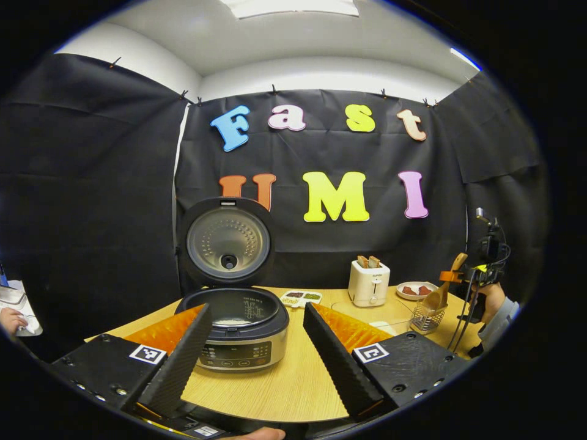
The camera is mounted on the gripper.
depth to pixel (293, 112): 40.4 inches
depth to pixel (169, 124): 34.9 inches
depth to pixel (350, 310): 23.3 inches
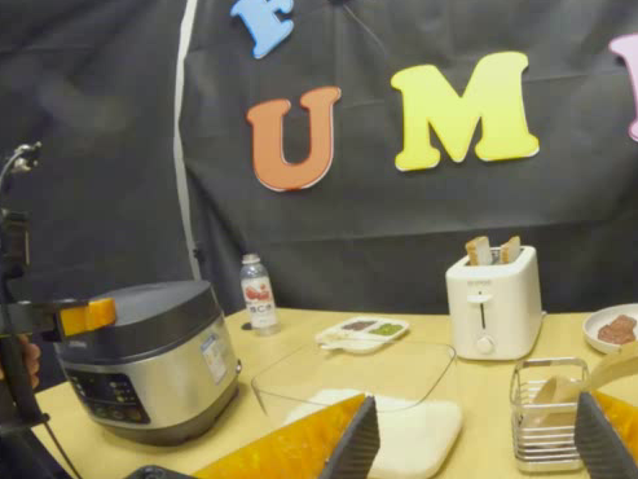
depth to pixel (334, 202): 43.5 inches
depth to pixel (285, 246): 47.5 inches
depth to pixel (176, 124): 54.7 inches
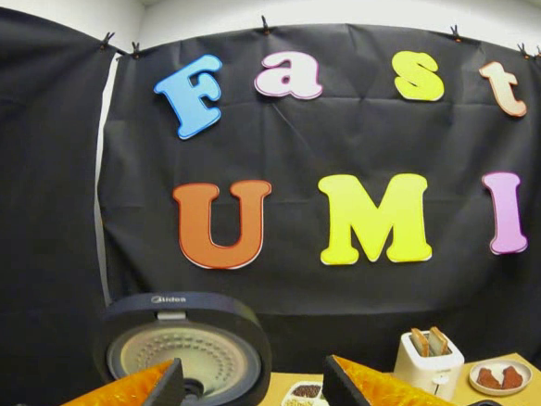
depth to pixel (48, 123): 28.8 inches
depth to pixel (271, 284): 32.2 inches
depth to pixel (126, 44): 40.4 inches
